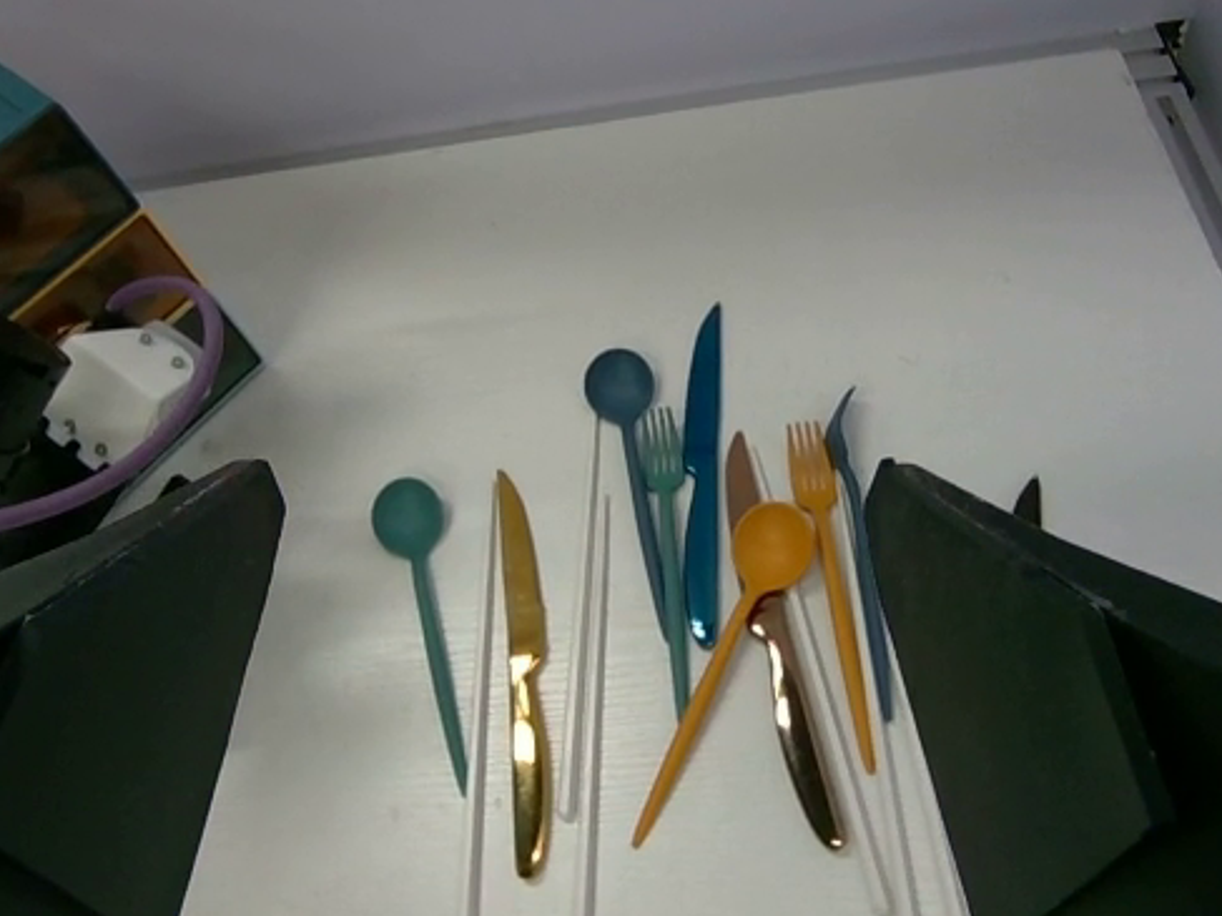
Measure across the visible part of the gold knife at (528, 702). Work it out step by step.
True size ≈ 19.6 cm
Edges: (518, 492), (537, 873)
Apparent size = sqrt((537 - 518)^2 + (873 - 492)^2) = 381 px
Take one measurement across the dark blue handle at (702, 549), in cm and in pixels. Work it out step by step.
True size ≈ 9.3 cm
Edges: (702, 473), (702, 643)
Apparent size = 643 - 473 = 170 px
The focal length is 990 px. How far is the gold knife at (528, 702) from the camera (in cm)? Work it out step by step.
Depth = focal length * true size / apparent size = 990 * 19.6 / 381 = 50.9 cm
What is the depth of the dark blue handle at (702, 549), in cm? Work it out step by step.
Depth = focal length * true size / apparent size = 990 * 9.3 / 170 = 54.2 cm
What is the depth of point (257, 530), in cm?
14.1
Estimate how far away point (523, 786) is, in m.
0.47
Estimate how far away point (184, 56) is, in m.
0.75
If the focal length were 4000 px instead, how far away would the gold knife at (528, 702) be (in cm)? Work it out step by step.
Depth = focal length * true size / apparent size = 4000 * 19.6 / 381 = 205.8 cm
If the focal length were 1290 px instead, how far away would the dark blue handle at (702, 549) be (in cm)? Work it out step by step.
Depth = focal length * true size / apparent size = 1290 * 9.3 / 170 = 70.6 cm
